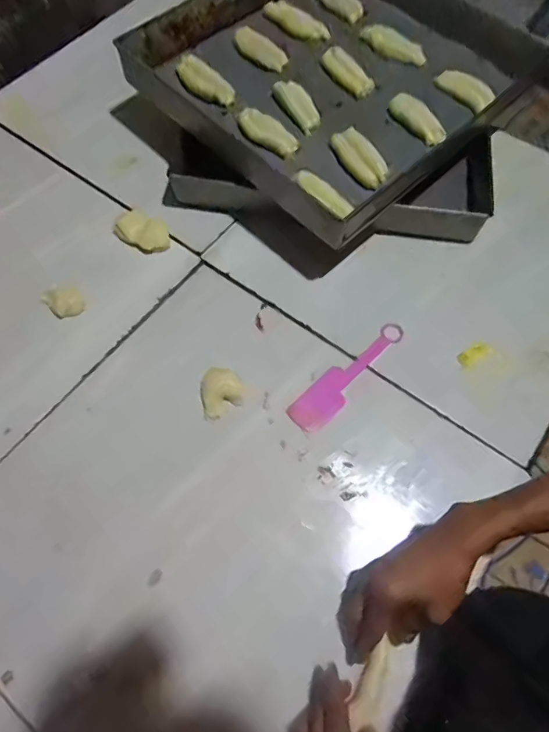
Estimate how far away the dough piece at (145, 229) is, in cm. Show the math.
Edges: (116, 220), (170, 247)
Physical span ≈ 8.6 cm
Span in the image = sqrt((170 - 116)^2 + (247 - 220)^2) = 60 px
Focal length ≈ 460 px
Depth = focal length * physical span / span in the image = 460 * 8.6 / 60 = 65.9 cm
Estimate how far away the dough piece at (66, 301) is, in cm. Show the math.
Edges: (42, 301), (85, 301)
Physical span ≈ 5.6 cm
Span in the image = 85 - 42 = 43 px
Depth = focal length * physical span / span in the image = 460 * 5.6 / 43 = 59.9 cm
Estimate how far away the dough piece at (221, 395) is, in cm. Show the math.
Edges: (217, 367), (217, 419)
Physical span ≈ 6.2 cm
Span in the image = 419 - 367 = 52 px
Depth = focal length * physical span / span in the image = 460 * 6.2 / 52 = 54.8 cm
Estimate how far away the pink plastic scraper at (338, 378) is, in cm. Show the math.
Edges: (297, 425), (401, 327)
Physical span ≈ 17.8 cm
Span in the image = sqrt((401 - 297)^2 + (425 - 327)^2) = 143 px
Depth = focal length * physical span / span in the image = 460 * 17.8 / 143 = 57.3 cm
